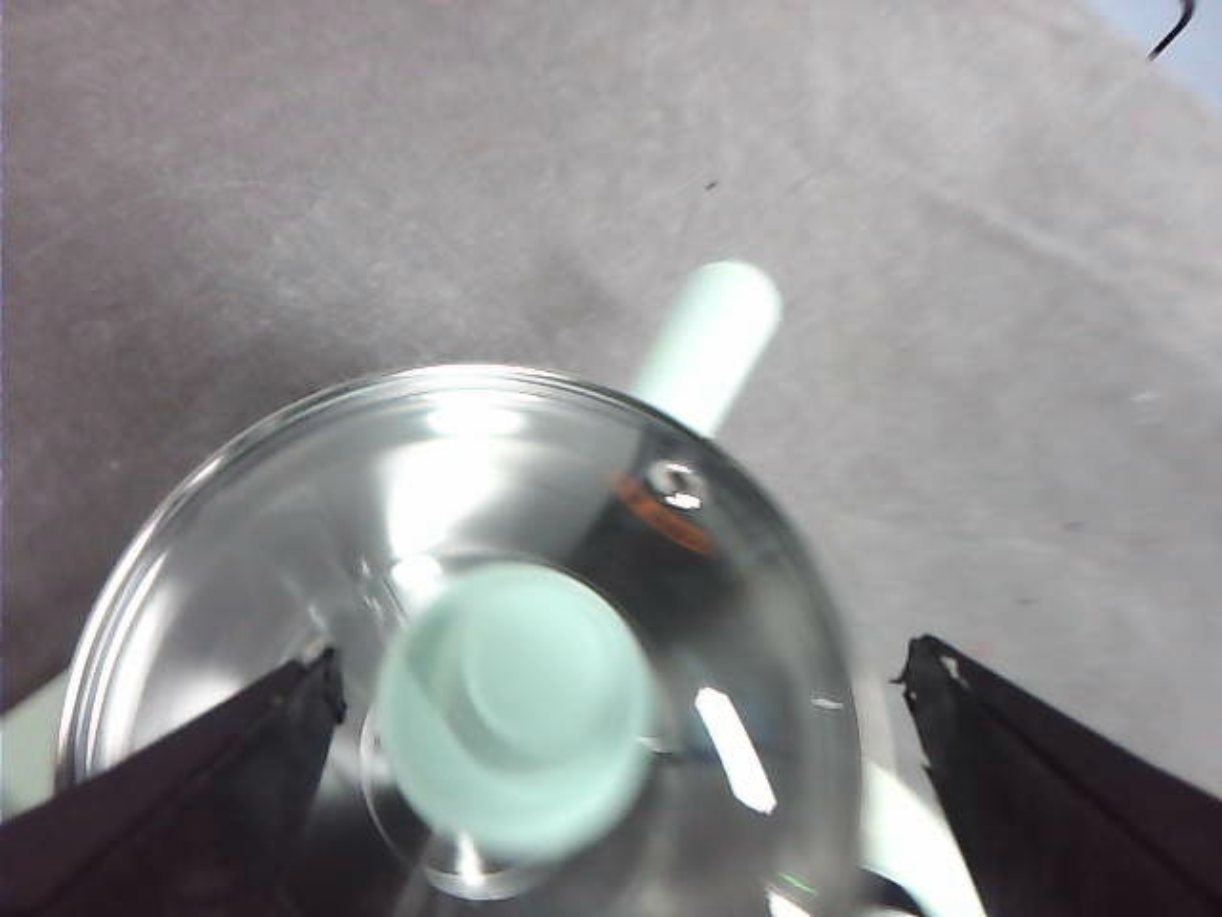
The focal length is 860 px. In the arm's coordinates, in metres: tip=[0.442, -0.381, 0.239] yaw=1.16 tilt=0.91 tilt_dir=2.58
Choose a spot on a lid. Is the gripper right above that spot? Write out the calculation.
Lid: pixel (455, 516)
Going straight down, the gripper lands at: (597, 720)
Offset right in the image ≈ -0.028 m
Offset up in the image ≈ 0.054 m
Image right, in the arm's axes = (cos(yaw), sin(yaw)) = (cos(1.16), sin(1.16)) = (0.399, 0.917)
Image up, in the arm's axes = (-sin(yaw), cos(yaw)) = (-0.917, 0.399)
Move = offset right × image right + offset up × image up = -0.028 × (0.399, 0.917) + 0.054 × (-0.917, 0.399) = (-0.061, -0.004) m
New position = tip + move = (0.442, -0.381) + (-0.061, -0.004) = (0.381, -0.385) m
Distance to move = √((-0.061)² + (-0.004)²) = 0.061 m
Lined up (within 0.02 m)? 0.061 ≥ 0.02, so no
